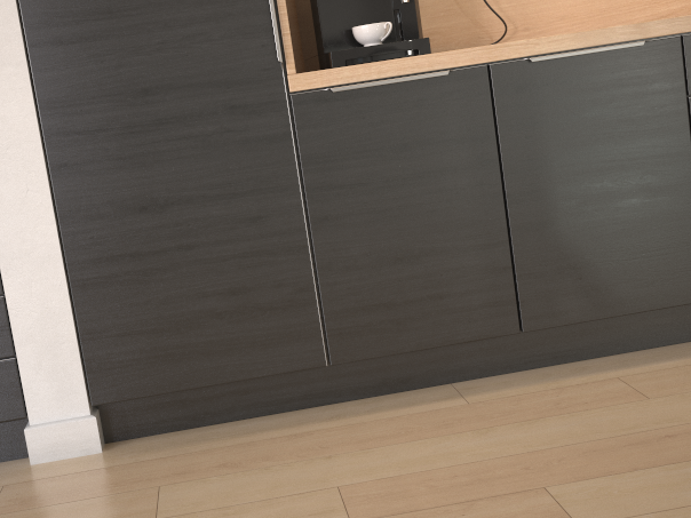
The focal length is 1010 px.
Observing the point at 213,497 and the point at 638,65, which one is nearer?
the point at 213,497

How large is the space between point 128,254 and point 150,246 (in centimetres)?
6

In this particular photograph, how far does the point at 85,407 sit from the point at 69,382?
2.9 inches

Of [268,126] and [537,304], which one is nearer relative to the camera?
[268,126]

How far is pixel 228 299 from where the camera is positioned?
8.23ft

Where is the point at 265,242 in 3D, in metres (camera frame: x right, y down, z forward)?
(-0.20, -0.04, 2.50)

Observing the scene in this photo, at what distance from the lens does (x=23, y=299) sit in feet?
7.98

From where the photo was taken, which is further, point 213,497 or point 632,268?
point 632,268

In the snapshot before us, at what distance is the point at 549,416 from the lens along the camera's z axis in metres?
2.34

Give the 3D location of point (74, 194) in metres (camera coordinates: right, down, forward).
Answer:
(-0.65, -0.15, 2.41)

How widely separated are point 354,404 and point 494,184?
2.17 ft

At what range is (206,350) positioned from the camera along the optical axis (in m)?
2.52

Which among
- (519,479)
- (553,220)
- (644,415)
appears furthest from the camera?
(553,220)

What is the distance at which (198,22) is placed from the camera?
2.39 metres

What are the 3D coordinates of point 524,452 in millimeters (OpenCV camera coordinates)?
(372, 402, 2157)

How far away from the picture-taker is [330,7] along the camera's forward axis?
8.45ft

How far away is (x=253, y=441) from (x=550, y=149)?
1.03m

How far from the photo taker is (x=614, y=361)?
105 inches

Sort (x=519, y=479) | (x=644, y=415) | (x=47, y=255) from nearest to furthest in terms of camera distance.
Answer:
(x=519, y=479) < (x=644, y=415) < (x=47, y=255)

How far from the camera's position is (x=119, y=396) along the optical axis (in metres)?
2.51

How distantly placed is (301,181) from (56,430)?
0.86 m

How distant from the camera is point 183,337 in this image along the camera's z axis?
251cm

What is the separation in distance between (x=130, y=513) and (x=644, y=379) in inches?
49.5
